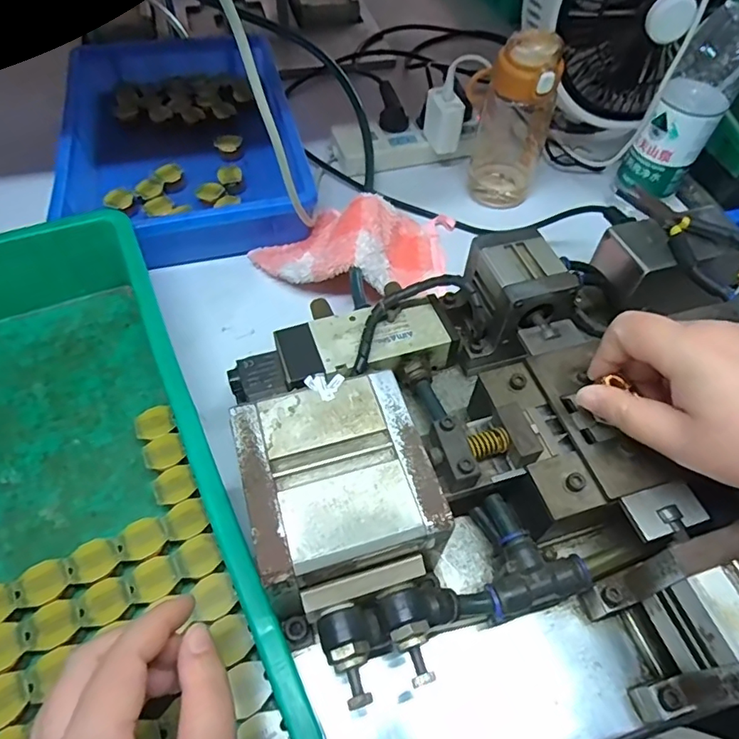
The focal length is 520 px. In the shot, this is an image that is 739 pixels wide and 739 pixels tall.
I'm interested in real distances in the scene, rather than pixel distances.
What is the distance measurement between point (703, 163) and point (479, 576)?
0.55m

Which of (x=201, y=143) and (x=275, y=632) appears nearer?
(x=275, y=632)

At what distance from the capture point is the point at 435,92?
0.57 metres

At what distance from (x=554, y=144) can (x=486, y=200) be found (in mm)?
116

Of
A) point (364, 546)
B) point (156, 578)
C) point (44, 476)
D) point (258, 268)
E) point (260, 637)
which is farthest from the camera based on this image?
point (258, 268)

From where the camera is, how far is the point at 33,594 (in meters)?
0.32

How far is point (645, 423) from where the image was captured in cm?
26.4

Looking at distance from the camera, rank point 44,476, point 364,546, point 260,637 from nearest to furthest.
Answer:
point 364,546 → point 260,637 → point 44,476

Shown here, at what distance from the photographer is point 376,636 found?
255 millimetres

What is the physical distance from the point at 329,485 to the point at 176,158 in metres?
0.53

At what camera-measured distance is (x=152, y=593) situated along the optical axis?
0.32 m

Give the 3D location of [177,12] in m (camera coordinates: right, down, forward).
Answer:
(-0.288, -0.536, 0.776)

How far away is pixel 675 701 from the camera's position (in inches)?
10.05

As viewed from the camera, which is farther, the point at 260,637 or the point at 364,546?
the point at 260,637

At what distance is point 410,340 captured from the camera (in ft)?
1.23

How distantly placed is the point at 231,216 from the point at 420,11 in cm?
78.5

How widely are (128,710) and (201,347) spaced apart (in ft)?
1.02

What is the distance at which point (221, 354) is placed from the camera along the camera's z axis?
46.1 centimetres

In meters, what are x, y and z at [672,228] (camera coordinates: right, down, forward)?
(0.233, -0.108, 0.398)

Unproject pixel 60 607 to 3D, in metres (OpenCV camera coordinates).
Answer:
(-0.189, 0.145, 0.316)

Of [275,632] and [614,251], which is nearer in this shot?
[275,632]

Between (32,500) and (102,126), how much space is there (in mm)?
472

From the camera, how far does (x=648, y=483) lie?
0.29 m
